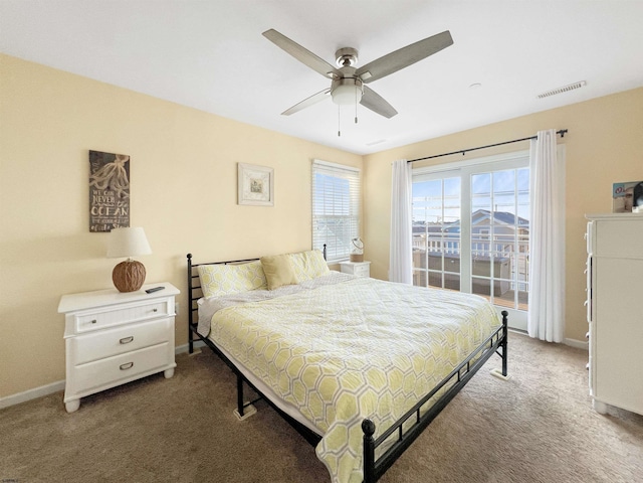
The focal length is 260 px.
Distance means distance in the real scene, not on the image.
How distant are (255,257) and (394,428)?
9.12 feet

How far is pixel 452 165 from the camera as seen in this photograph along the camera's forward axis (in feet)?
13.1

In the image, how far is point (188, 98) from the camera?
110 inches

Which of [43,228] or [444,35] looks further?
[43,228]

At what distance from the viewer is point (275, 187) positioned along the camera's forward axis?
3822 mm

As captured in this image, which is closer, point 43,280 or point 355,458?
point 355,458

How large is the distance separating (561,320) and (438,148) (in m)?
2.76

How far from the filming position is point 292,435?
70.9 inches

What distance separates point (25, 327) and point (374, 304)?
9.65 ft

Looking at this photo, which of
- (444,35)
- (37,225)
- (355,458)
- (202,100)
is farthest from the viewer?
(202,100)

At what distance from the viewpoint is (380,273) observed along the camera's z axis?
4.98 m

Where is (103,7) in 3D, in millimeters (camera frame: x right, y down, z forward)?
(-1363, -1464, 1652)

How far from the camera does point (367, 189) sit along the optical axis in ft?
16.9

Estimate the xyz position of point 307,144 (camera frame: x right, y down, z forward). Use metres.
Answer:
(-0.22, -1.55, 4.21)

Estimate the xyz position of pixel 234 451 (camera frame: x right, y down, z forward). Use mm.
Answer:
(-550, 1327, 1670)

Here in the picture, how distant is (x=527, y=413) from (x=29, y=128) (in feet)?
14.9

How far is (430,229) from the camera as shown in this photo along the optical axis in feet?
14.4

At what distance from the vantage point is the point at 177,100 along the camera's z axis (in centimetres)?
284

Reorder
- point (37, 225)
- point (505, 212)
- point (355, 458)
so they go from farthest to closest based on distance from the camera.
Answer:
point (505, 212)
point (37, 225)
point (355, 458)

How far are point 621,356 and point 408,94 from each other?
111 inches

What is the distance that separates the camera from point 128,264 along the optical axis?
2420mm

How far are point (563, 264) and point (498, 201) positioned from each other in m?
1.06
